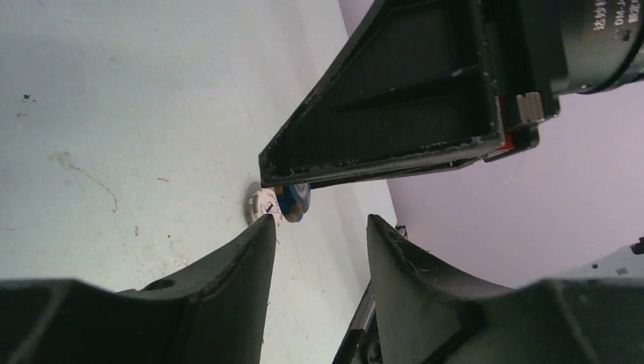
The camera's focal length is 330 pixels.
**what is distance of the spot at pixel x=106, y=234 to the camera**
6.7 inches

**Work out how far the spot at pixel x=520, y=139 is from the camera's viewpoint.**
4.4 inches

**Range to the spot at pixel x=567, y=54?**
4.4 inches

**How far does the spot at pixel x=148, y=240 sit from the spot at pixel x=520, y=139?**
7.7 inches

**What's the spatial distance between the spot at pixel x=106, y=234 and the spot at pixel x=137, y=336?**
6.0 inches

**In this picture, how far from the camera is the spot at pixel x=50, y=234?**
5.8 inches

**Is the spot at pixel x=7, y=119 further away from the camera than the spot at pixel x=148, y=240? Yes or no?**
No

